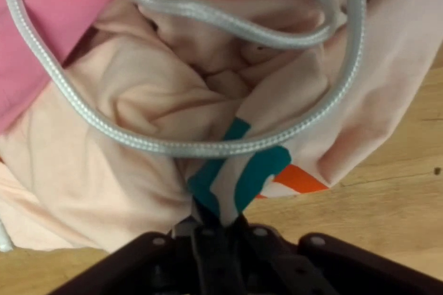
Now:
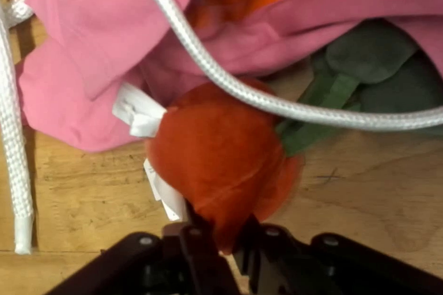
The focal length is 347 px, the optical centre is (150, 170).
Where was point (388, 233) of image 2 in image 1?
hidden
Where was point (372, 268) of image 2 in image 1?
on the gripper
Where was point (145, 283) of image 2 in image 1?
on the gripper
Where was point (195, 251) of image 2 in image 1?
on the gripper
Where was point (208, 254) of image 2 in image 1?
on the gripper
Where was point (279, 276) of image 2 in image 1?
on the gripper
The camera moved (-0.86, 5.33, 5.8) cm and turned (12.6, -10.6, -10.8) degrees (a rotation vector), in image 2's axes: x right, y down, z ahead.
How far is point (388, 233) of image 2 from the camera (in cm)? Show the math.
Same point in image 1: hidden, so can't triangulate
Depth by eye ≈ 18.3 cm
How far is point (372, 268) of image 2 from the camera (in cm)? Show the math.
Same point in image 1: it moves with the camera, so can't triangulate
Depth by eye ≈ 10.5 cm
